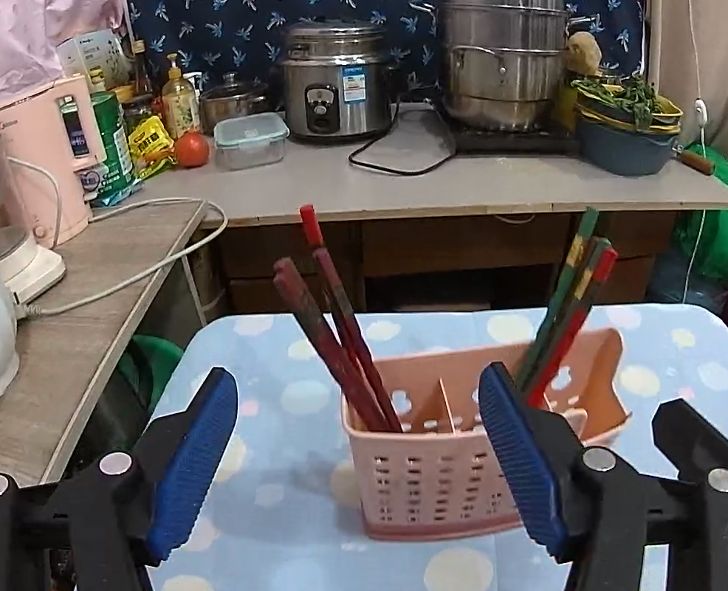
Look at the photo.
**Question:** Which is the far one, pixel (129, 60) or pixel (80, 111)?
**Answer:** Pixel (129, 60)

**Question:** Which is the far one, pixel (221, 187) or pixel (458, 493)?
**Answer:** Pixel (221, 187)

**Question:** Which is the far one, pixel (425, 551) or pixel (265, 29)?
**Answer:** Pixel (265, 29)

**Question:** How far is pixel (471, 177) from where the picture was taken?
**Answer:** 783 millimetres

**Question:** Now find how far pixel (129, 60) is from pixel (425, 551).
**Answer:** 1334 millimetres

